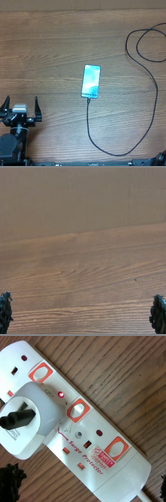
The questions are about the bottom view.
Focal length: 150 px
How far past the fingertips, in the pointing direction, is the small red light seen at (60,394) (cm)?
7.5 cm
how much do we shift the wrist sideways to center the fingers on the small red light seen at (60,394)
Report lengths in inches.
left 1.3 in
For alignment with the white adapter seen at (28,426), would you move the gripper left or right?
left
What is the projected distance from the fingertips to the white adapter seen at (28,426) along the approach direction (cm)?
3.8 cm
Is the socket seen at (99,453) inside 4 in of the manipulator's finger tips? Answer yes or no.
yes
